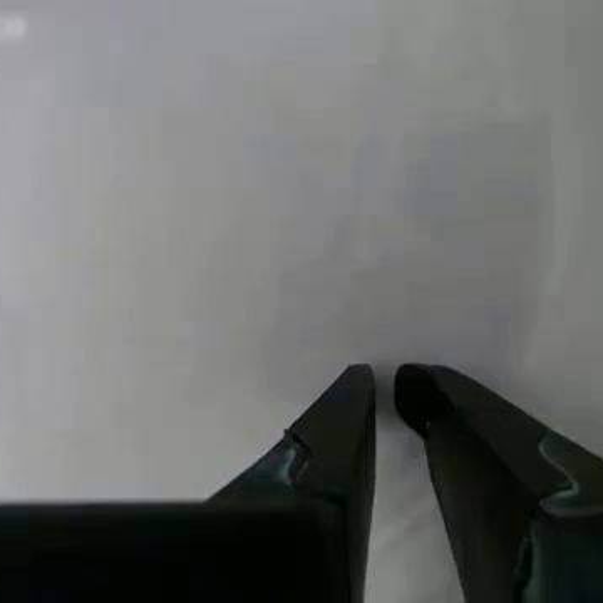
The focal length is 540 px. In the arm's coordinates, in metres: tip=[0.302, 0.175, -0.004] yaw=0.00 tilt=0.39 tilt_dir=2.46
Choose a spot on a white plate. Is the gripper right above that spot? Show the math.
White plate: at (180, 201)
Where the gripper would land: (401, 389)
Offset right in the image ~ -0.047 m
Offset up in the image ~ 0.037 m
Image right, in the arm's axes = (cos(yaw), sin(yaw)) = (cos(0.00), sin(0.00)) = (1.000, 0.000)
Image up, in the arm's axes = (-sin(yaw), cos(yaw)) = (0.000, 1.000)
Move = offset right * image right + offset up * image up = -0.047 * (1.000, 0.000) + 0.037 * (0.000, 1.000) = (-0.047, 0.037) m
Goal = tip + move = (0.302, 0.175) + (-0.047, 0.037) = (0.255, 0.212) m
Distance to move = sqrt((-0.047)**2 + 0.037**2) = 0.060 m
Lined up (within 0.02 m)? 0.060 >= 0.02, so no
